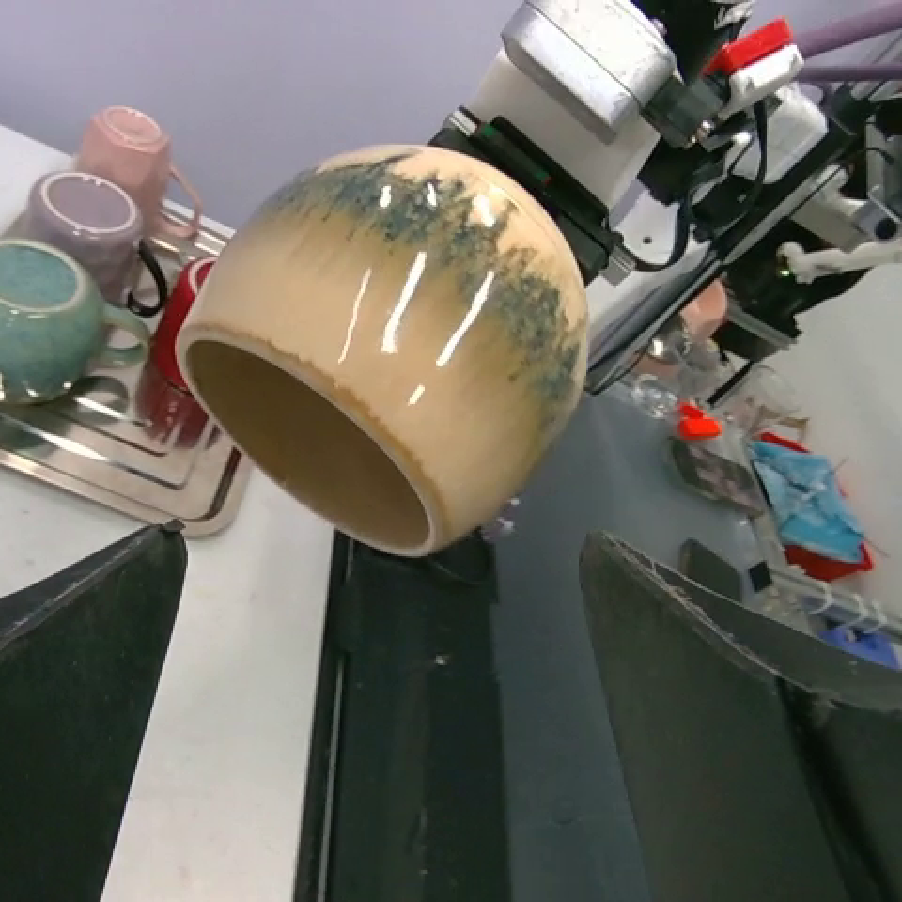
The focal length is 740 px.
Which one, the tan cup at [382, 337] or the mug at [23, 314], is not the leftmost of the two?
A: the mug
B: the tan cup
B
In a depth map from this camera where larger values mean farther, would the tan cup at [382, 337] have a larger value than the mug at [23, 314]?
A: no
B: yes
A
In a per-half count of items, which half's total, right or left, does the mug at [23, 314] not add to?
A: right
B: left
A
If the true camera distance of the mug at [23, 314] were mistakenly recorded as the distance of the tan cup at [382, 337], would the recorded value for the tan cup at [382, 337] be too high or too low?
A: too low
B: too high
B
